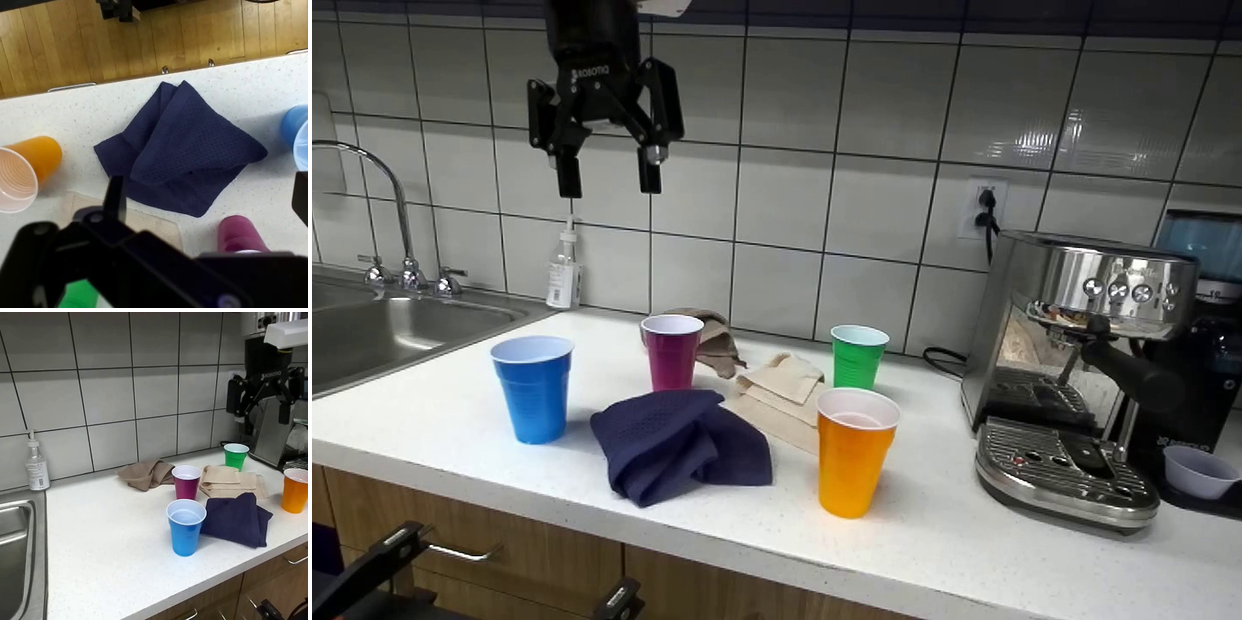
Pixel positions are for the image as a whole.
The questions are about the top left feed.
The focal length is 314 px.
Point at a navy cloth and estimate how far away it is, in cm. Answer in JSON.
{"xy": [187, 150], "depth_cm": 41.8}
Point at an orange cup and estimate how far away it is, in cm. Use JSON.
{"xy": [16, 173], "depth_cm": 46.6}
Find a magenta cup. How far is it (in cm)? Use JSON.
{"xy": [241, 235], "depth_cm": 44.2}
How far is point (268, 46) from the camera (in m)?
1.180
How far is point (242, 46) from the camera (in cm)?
119.0
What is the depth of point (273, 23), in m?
1.153
